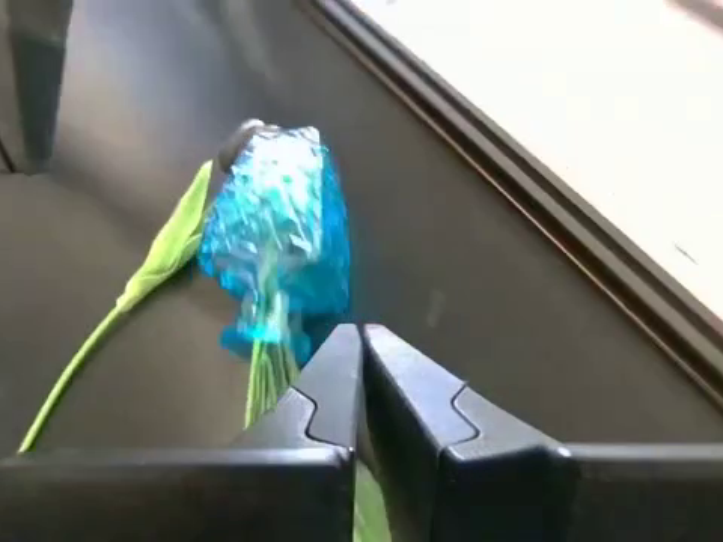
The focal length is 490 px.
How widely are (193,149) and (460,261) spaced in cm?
21.4

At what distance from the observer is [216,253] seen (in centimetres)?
23.7

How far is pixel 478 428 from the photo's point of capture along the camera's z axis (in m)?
0.064

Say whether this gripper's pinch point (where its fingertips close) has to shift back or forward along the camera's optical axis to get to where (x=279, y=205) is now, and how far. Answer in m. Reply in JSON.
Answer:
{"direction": "forward", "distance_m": 0.124}

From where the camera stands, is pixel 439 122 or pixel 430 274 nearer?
pixel 430 274

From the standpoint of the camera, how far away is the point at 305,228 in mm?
234

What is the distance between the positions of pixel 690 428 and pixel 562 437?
5.6 cm

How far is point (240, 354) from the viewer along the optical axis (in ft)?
0.939

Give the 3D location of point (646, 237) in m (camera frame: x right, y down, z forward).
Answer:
(0.149, -0.018, 0.267)

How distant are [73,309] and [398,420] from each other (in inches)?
12.51

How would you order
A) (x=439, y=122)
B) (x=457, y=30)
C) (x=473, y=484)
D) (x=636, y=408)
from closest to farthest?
(x=473, y=484) → (x=636, y=408) → (x=439, y=122) → (x=457, y=30)

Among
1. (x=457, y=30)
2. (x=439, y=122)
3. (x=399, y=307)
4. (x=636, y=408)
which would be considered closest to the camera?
(x=636, y=408)

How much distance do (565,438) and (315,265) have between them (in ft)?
0.482

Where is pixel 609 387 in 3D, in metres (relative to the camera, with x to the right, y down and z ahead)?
(0.121, 0.057, 0.250)

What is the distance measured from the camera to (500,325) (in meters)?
0.271

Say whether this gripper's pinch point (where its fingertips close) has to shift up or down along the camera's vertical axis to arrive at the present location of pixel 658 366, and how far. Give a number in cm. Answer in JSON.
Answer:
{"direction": "down", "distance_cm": 2.9}

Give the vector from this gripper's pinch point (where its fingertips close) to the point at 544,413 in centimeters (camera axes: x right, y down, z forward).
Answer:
(8.8, 5.3, 14.0)

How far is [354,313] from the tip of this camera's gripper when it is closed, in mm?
177

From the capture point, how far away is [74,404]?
292 millimetres

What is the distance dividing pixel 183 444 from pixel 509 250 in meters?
0.217

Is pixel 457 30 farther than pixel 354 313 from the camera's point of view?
Yes

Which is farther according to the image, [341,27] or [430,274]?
[341,27]

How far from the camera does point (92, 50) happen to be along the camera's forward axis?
0.434 m

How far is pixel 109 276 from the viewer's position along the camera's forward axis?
0.327 meters

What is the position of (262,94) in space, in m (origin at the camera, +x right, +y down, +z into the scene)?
(-0.076, -0.136, 0.370)

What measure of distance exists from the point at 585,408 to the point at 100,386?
27.6cm

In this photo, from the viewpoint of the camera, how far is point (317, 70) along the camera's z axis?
0.369m
